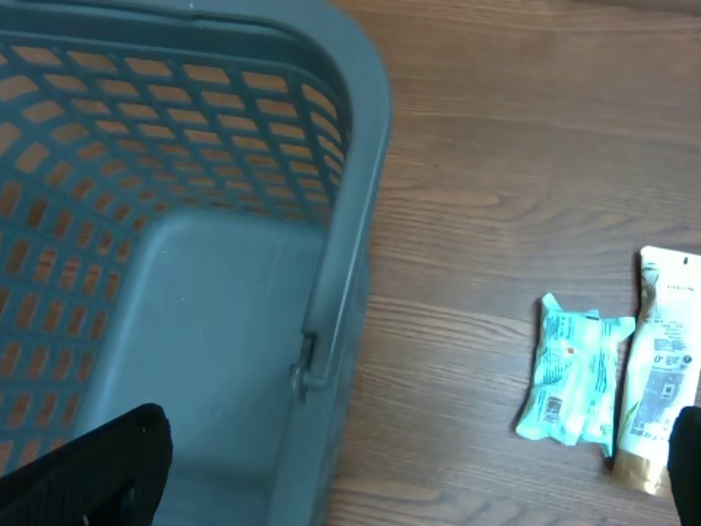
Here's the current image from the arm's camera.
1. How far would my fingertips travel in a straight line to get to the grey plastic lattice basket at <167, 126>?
Approx. 30.8 centimeters
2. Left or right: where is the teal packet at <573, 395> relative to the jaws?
Right
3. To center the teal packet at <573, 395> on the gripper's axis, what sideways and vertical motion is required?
13.5 centimeters to the right; 20.4 centimeters down
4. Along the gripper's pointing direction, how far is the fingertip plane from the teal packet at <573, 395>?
Approx. 24.1 centimeters
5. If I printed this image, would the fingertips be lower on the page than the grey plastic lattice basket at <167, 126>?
Yes
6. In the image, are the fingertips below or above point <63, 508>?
Above
